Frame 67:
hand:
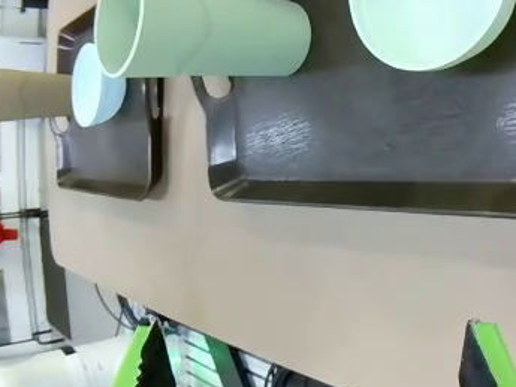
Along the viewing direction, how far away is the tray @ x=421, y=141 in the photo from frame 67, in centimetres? 36.2 cm
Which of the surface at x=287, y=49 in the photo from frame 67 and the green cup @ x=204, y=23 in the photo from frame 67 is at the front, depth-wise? the green cup @ x=204, y=23 in the photo from frame 67
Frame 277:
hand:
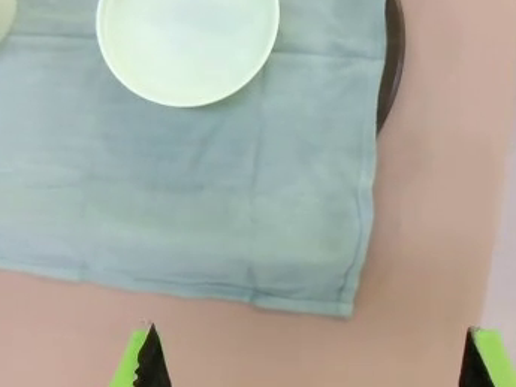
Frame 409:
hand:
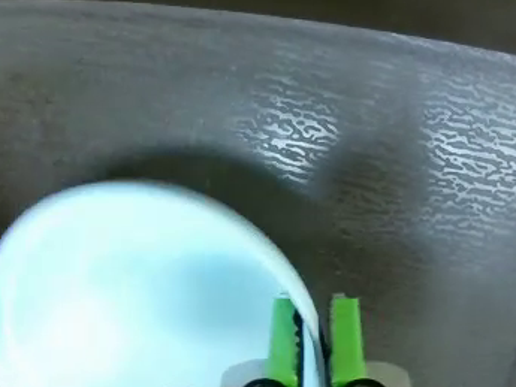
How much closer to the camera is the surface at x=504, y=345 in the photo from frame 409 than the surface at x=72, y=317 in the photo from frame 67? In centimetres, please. 360.2 cm
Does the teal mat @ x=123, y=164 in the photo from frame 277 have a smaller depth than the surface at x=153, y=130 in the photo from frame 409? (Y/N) N
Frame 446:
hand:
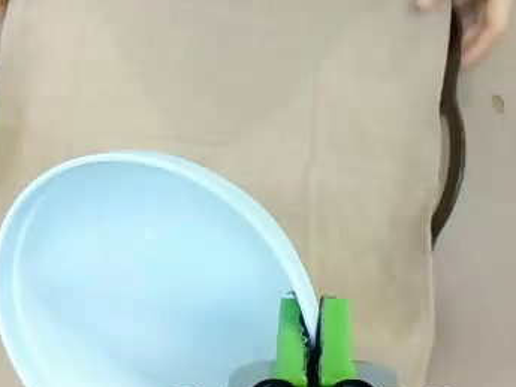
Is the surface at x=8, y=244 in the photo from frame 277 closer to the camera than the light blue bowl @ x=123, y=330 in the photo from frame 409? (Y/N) N
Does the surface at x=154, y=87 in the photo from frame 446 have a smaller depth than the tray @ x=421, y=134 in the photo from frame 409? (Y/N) N
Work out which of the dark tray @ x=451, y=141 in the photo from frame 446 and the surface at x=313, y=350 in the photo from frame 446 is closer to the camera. the surface at x=313, y=350 in the photo from frame 446
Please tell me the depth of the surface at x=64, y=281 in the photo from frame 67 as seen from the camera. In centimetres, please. 385.7 cm
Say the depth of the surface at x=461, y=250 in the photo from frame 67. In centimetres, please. 34.6 cm
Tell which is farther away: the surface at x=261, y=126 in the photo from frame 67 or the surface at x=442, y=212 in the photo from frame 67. the surface at x=261, y=126 in the photo from frame 67
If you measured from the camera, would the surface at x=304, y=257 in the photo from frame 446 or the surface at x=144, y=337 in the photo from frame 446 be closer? the surface at x=144, y=337 in the photo from frame 446
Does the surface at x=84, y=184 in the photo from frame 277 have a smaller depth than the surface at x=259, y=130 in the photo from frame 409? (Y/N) N
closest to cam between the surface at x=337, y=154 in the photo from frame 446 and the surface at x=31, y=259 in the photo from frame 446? the surface at x=31, y=259 in the photo from frame 446
